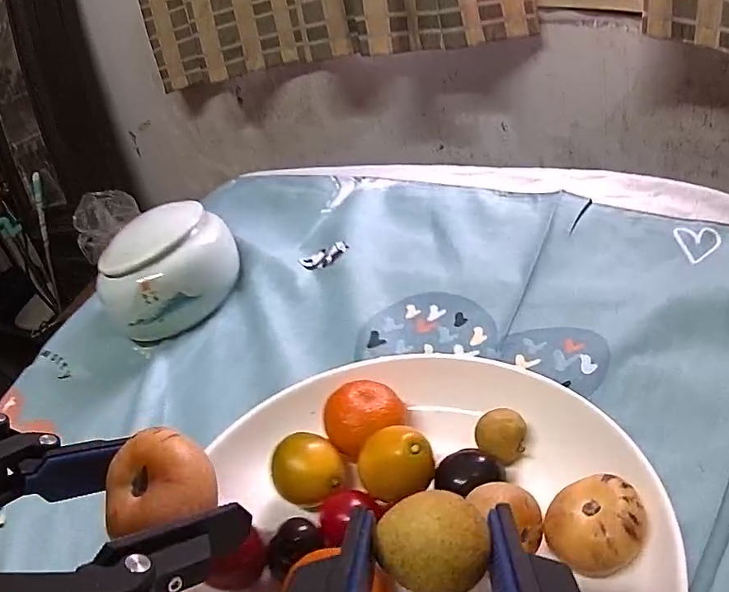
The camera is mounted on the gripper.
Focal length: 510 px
What's the camera's distance to the spot at pixel (472,86)?
=> 91.8 centimetres
Say the depth of the spot at pixel (331,331).
=> 36.8 centimetres
How far is the small greenish-yellow pear at (431,542) from where the picture was taken?
=> 9.8 centimetres
What's the spatial distance between the small greenish-yellow pear at (431,542) and the spot at pixel (657,438)?
=> 19.6 centimetres
Please report the distance between the lens and the spot at pixel (706,190).
=> 39.7 centimetres
Need the camera-distance difference: the spot at pixel (162,11) minus the spot at pixel (350,169).
=> 41.5 centimetres
The spot at pixel (706,190) from the spot at pixel (162,11), distance?
=> 118.5 centimetres
Could you estimate how far the spot at pixel (657,438) is from the camera?
=> 23.1 centimetres
